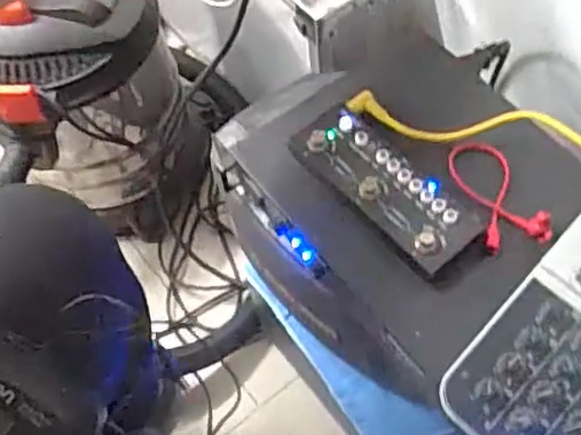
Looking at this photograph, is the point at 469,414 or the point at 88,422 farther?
the point at 469,414

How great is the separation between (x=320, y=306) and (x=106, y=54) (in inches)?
15.08

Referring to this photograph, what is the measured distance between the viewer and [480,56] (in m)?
0.645

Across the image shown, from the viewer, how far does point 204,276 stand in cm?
100.0

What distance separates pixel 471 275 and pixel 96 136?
511mm

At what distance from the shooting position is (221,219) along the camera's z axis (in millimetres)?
1064

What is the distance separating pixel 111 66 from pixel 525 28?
47.4cm

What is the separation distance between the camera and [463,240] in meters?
0.513

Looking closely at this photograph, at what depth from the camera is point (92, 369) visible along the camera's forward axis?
0.412 meters

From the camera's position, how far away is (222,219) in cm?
106.5

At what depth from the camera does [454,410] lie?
0.439m

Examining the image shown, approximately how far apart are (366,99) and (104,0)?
0.389 metres

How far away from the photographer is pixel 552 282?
45.2cm

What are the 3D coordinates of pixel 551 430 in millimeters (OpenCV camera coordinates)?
(162, 132, 425)

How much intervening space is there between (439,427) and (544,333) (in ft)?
0.886

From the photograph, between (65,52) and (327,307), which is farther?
(65,52)

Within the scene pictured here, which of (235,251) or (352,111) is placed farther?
(235,251)

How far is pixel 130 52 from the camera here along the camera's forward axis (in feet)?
2.594

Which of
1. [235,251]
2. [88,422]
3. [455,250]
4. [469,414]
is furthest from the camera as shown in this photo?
[235,251]

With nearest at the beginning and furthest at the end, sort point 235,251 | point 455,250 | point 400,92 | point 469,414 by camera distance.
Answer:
point 469,414 < point 455,250 < point 400,92 < point 235,251

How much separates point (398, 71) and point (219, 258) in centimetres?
48.2

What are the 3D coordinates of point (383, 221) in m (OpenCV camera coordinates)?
(0.070, 0.003, 0.523)

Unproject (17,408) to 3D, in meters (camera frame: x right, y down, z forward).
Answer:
(-0.134, 0.094, 0.346)
